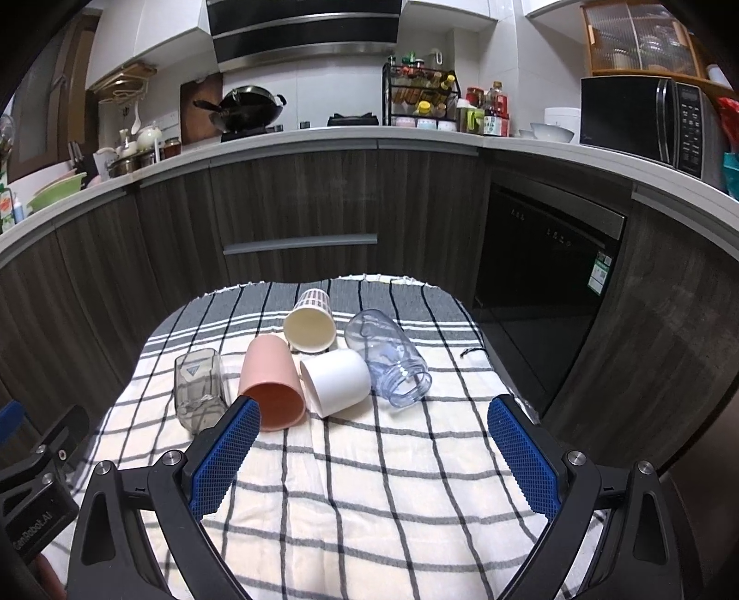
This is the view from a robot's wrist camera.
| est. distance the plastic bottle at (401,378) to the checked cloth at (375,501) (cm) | 12.8 |
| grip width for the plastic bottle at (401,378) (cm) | 5.6 |
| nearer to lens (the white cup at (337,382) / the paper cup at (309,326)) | white cup |
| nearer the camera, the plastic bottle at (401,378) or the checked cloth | checked cloth |
